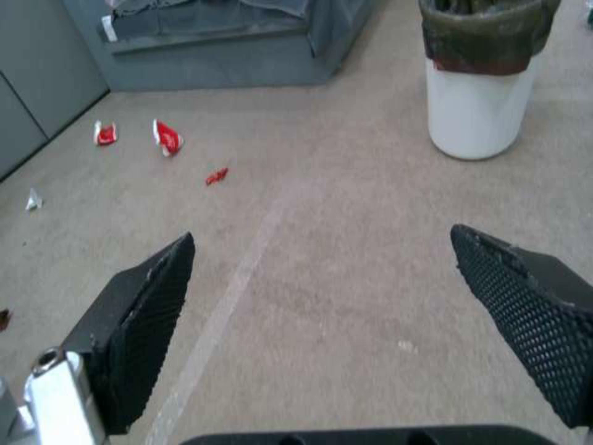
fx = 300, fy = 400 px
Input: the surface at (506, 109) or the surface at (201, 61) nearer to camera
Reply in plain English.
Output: The nearer one is the surface at (506, 109).
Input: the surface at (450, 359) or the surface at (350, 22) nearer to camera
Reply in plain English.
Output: The nearer one is the surface at (450, 359).
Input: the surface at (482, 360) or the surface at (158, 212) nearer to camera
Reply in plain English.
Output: The nearer one is the surface at (482, 360).
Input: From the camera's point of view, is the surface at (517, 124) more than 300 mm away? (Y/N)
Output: Y.
